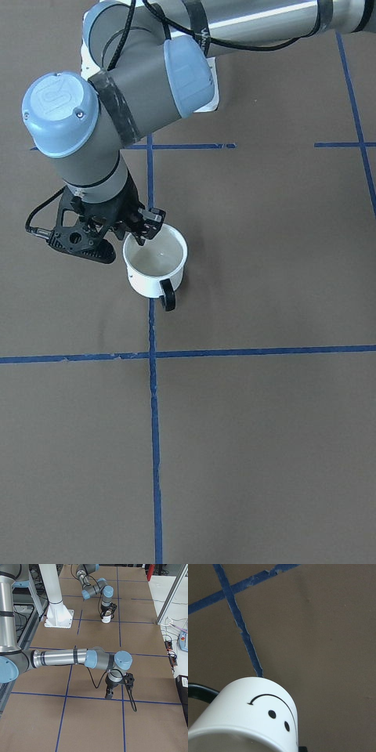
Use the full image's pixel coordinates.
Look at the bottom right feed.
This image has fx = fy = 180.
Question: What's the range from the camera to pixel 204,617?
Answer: 21.5 cm.

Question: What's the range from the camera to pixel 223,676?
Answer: 22.5 cm.

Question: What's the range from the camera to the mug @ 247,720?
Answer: 9.9 cm.

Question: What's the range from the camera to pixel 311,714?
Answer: 21.7 cm.

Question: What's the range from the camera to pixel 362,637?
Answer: 19.5 cm.

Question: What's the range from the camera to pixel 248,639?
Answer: 21.2 cm.

